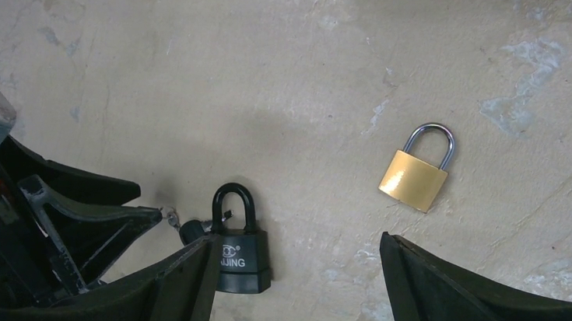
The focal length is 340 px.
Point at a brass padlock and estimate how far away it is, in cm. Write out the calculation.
Pixel: (416, 176)
Endpoints: (402, 202), (441, 124)
Span in pixels = sqrt((441 - 402)^2 + (202 - 124)^2) = 87 px
Real span: about 5.7 cm
Distance from the camera = focal length * real span / span in pixels = 340 * 5.7 / 87 = 22.3 cm
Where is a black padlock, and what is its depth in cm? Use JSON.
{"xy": [237, 249], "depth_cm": 26.9}
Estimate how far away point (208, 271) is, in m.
0.12
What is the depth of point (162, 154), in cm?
32.5
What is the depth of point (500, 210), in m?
0.21
